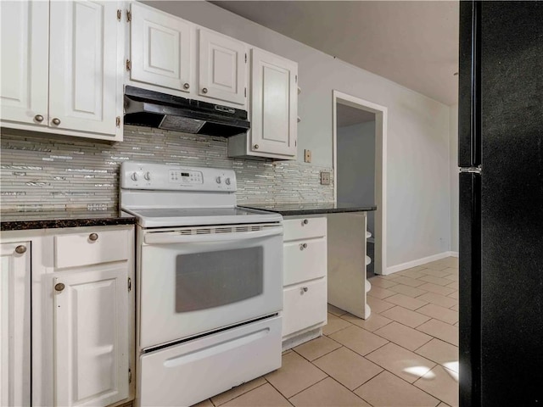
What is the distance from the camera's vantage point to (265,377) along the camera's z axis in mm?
1562

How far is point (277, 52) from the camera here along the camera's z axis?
2.42 meters

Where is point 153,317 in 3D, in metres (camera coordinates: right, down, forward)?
(-0.51, 0.49, 1.22)

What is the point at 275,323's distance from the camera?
158 cm

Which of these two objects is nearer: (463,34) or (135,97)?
(463,34)

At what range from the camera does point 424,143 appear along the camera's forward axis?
4.04 meters

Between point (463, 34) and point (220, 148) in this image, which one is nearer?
point (463, 34)

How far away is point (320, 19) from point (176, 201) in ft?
5.91

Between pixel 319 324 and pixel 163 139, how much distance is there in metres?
1.62

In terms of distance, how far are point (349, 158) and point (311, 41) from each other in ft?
12.4

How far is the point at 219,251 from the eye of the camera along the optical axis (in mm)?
1372

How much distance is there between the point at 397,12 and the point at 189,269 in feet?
7.73

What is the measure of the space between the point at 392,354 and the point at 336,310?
2.35 ft

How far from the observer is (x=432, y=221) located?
417 cm

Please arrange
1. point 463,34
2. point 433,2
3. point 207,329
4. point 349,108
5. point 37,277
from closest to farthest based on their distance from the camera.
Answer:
point 463,34 < point 37,277 < point 207,329 < point 433,2 < point 349,108

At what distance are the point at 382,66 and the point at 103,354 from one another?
134 inches

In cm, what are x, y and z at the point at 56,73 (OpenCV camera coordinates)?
(-98, -59, 129)

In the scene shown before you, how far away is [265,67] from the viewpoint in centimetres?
197

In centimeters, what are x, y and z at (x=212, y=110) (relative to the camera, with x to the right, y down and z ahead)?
(-35, -54, 165)

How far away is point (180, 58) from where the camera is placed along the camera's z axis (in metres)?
1.62

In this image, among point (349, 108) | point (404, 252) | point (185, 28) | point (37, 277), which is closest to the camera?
point (37, 277)

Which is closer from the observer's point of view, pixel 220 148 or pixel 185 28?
pixel 185 28

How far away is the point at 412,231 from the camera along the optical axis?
3.84 metres
